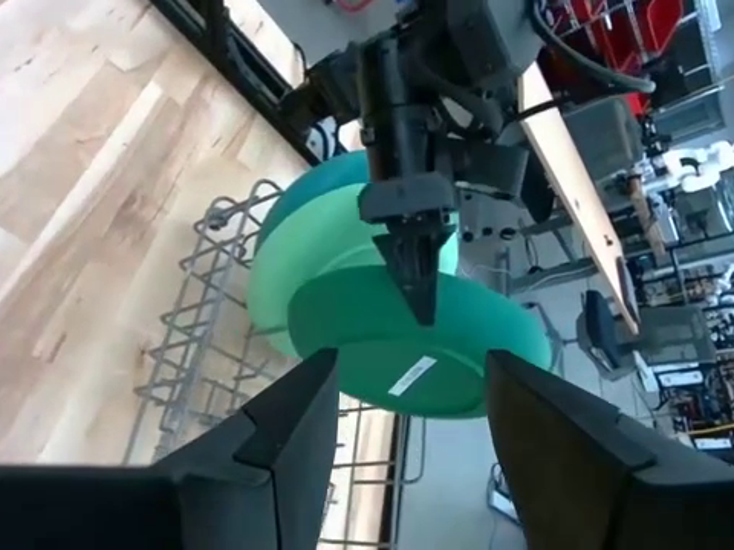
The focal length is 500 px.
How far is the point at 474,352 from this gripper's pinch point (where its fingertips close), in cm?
21.5

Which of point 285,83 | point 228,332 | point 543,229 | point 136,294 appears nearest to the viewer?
point 136,294

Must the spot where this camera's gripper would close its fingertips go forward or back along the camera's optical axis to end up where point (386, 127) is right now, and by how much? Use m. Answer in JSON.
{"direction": "forward", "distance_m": 0.219}

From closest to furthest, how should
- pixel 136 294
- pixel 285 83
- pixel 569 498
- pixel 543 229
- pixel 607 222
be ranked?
pixel 569 498
pixel 136 294
pixel 285 83
pixel 607 222
pixel 543 229

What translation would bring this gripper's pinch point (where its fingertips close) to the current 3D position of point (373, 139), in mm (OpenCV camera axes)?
(-6, -110, 224)

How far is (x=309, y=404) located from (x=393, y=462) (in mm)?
701

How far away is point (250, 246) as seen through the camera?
2.001 ft

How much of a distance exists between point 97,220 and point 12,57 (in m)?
0.160

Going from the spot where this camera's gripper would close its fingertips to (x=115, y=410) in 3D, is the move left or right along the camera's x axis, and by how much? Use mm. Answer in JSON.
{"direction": "left", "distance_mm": 234}

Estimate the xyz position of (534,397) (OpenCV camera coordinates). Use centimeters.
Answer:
(2.7, 2.0, 8.0)

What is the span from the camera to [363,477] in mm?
664

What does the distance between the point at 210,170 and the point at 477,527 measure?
242.8 cm

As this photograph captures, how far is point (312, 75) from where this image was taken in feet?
2.127

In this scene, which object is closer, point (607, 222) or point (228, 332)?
point (228, 332)

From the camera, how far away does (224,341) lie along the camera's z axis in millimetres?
547

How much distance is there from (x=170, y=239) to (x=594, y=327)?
3.381 meters

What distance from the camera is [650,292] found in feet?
13.923

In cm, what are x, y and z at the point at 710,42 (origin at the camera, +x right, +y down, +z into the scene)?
(303.8, -206.5, 433.9)

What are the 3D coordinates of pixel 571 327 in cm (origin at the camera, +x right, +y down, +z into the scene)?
(162.9, 42.2, 393.0)

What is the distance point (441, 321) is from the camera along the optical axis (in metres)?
0.311

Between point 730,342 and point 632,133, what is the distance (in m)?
2.951

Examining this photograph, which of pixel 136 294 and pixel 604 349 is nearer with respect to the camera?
pixel 136 294

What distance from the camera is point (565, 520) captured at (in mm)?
71

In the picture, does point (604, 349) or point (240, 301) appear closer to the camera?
point (240, 301)

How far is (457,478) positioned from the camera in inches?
95.19

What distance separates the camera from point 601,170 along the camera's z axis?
125.52 inches

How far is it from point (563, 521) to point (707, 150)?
3.753 m
